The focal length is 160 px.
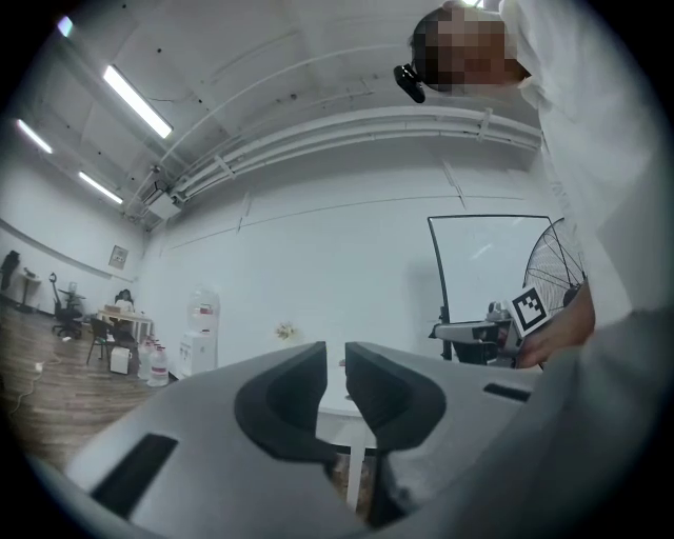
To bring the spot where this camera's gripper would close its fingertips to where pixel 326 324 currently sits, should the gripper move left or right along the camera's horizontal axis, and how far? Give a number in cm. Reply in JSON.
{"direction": "left", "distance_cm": 6.4}

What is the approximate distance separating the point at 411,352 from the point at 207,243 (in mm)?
2664

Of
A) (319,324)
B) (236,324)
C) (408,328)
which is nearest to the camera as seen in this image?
(408,328)

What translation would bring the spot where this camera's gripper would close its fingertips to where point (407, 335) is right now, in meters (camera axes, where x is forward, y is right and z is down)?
(0.892, 0.499, 0.430)

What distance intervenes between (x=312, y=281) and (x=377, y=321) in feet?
1.99

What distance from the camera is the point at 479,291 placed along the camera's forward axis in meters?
0.70

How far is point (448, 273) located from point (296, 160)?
231.7cm

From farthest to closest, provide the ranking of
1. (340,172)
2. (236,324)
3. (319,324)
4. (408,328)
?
(340,172), (236,324), (319,324), (408,328)

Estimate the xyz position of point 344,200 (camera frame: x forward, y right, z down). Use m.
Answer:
(1.524, 0.106, -0.660)

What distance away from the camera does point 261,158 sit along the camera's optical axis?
151.6 cm

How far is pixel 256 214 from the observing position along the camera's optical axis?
1.80 meters

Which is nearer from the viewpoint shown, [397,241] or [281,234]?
[397,241]

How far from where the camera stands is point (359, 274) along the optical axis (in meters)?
1.24

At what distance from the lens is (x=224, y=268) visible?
1635 millimetres

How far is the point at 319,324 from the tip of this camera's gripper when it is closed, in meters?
1.14

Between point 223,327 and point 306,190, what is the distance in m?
1.76

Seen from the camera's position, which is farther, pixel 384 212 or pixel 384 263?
pixel 384 212

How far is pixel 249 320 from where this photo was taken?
133.7 cm

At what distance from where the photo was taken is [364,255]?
4.187 ft

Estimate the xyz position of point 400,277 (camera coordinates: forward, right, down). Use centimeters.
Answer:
(114.6, 50.1, 8.4)

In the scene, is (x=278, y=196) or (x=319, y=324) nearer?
(x=319, y=324)

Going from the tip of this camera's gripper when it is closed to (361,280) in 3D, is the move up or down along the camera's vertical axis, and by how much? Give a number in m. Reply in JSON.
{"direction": "down", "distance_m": 0.058}

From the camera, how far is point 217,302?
4.874 ft

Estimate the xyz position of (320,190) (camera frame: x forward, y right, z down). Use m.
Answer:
(1.661, -0.151, -0.847)

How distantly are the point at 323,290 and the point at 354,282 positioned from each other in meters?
0.25

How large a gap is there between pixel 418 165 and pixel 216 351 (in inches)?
116.36

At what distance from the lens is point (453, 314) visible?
709 mm
